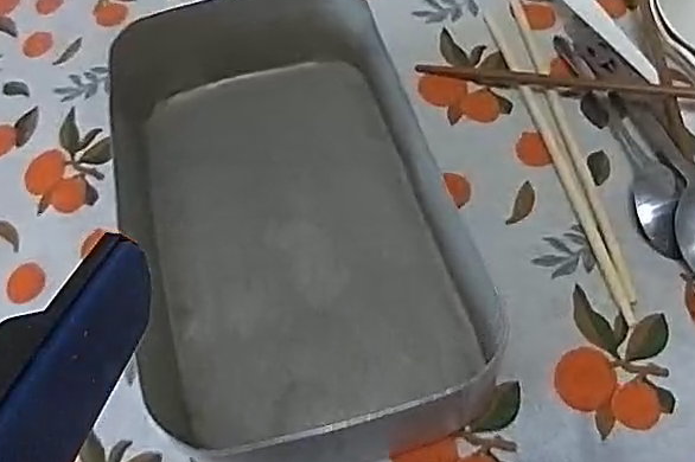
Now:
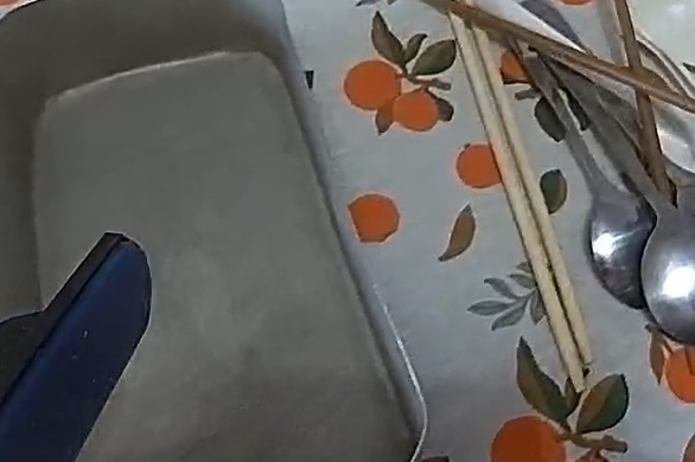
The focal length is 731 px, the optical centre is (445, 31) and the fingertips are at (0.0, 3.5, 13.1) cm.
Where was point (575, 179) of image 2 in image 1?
[618, 157]
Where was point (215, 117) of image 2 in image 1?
[307, 114]
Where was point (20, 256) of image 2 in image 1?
[143, 227]
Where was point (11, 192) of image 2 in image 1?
[136, 178]
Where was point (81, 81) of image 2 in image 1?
[187, 86]
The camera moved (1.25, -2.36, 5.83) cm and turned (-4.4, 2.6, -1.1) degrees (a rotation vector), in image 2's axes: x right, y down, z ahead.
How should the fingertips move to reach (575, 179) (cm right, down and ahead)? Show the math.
Match in image 1: (618, 157)
Lens distortion: small
Corrected for the turn = (618, 157) rotated by (4.4, -2.6, 1.1) degrees = (580, 102)
Shift in y = 102 − 179 = -77 px
Pixels from centre = 102 − 31 = 71 px
Depth = (focal length × move down − pixels from centre × move ahead) / shift = (731 × (-2.36) − 71 × 5.83) / (-77) = (-1725.16 − 413.93) / (-77) = -2139.09 / (-77) = 27.8 cm
Right of the camera ≈ 5.1 cm
Down from the camera ≈ 5.8 cm
From the fingertips = (right, down, depth) − fingertips = (5.1, 5.8, 27.8) − (0.0, 3.5, 13.1) = (5.1, 2.3, 14.7) cm
Would closing now pinch that exact spot? no
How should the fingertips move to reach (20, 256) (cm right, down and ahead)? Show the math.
Match in image 1: (143, 227)
Lens distortion: too large to triangulate
Depth by eye ≈ 22.5 cm
Right of the camera ≈ -15.5 cm
Down from the camera ≈ 8.2 cm
From the fingertips = (right, down, depth) − fingertips = (-15.5, 8.2, 22.5) − (0.0, 3.5, 13.1) = (-15.5, 4.7, 9.4) cm
Would closing now pinch that exact spot? no
